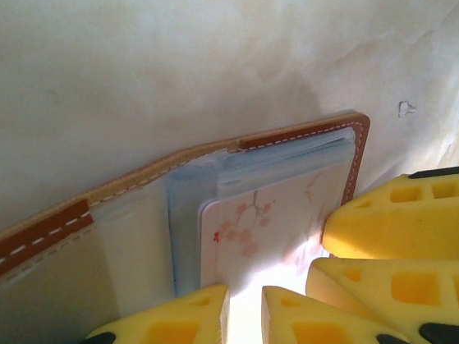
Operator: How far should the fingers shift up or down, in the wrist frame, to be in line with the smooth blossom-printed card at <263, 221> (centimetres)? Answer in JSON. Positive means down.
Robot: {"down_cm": -2.2}
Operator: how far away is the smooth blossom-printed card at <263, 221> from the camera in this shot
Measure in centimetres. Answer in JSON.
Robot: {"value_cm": 9.2}
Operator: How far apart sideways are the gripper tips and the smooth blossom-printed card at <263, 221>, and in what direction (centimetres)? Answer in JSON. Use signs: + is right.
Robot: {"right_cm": 0.5}
